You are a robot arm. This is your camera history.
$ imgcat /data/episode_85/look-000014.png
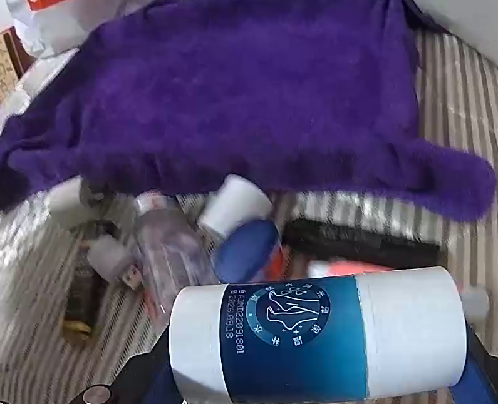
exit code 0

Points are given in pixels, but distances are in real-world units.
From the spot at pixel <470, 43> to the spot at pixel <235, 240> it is 24 cm.
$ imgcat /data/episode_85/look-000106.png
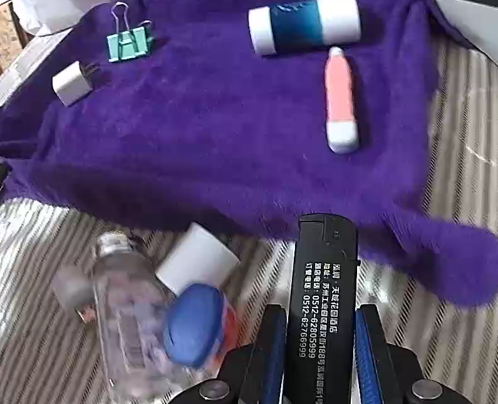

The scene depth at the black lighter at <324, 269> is 12 cm.
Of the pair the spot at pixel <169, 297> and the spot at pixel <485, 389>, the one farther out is the spot at pixel <169, 297>.
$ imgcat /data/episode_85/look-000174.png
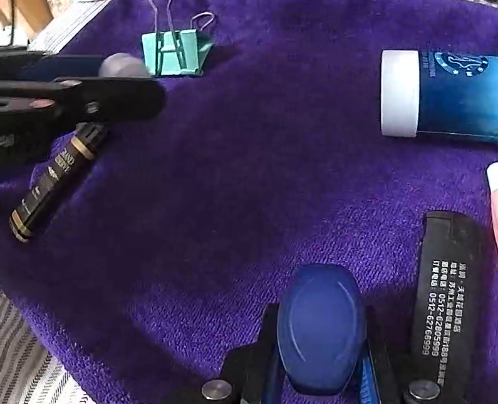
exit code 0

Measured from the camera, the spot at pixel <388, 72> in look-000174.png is 13 cm away.
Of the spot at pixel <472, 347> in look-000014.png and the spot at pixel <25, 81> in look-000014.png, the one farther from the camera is the spot at pixel <25, 81> in look-000014.png.
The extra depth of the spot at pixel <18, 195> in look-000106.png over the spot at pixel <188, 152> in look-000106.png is 4 cm.
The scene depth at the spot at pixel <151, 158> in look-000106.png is 24 cm.
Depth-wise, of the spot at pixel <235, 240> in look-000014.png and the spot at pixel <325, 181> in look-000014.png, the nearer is the spot at pixel <235, 240> in look-000014.png.
